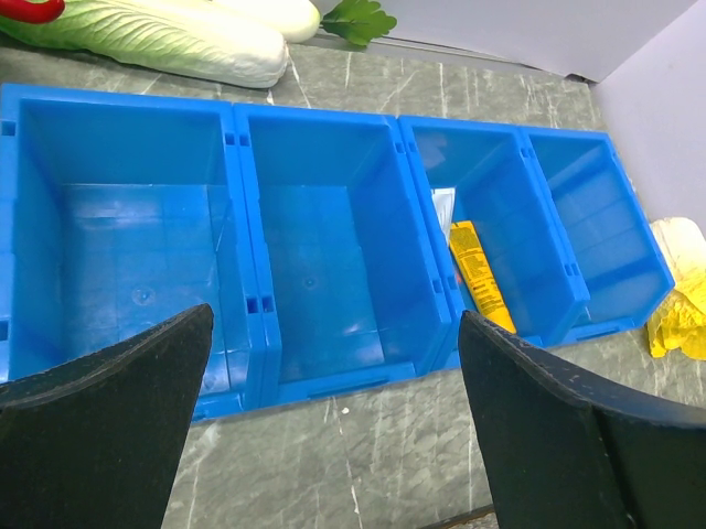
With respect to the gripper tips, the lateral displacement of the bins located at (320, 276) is 29 millimeters to the left.
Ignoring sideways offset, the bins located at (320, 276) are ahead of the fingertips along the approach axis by 194 millimeters.
